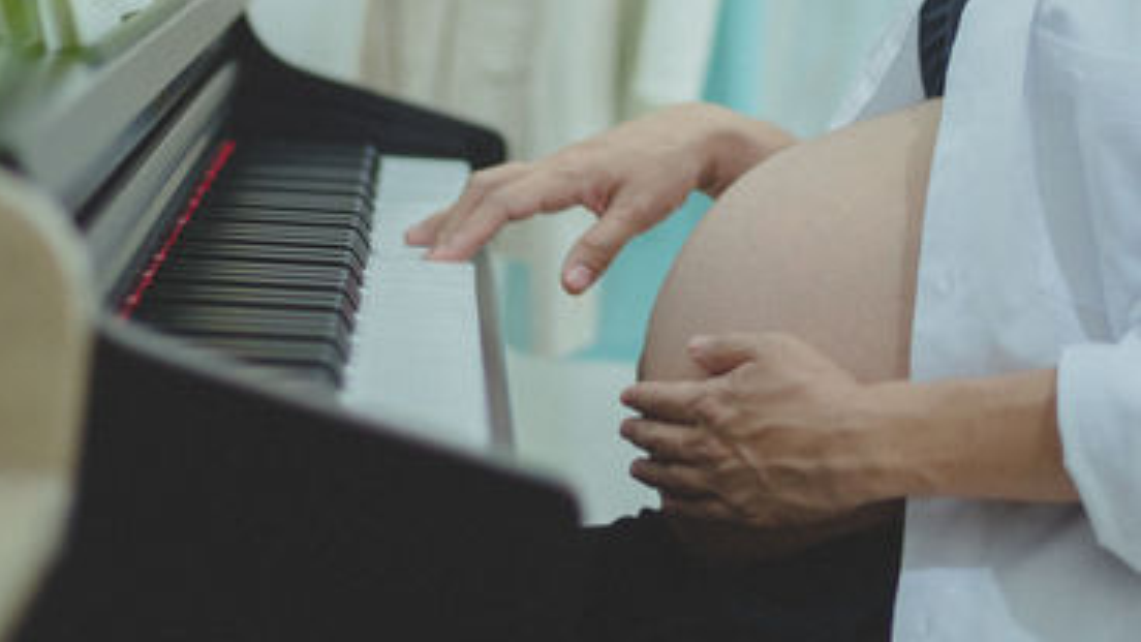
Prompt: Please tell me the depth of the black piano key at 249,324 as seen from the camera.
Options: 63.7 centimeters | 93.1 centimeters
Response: 93.1 centimeters

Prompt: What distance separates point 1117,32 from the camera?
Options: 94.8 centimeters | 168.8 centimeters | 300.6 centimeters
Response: 94.8 centimeters

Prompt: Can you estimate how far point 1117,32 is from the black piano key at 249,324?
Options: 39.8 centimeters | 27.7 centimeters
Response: 39.8 centimeters

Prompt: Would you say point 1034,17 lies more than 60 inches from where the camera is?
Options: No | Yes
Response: No

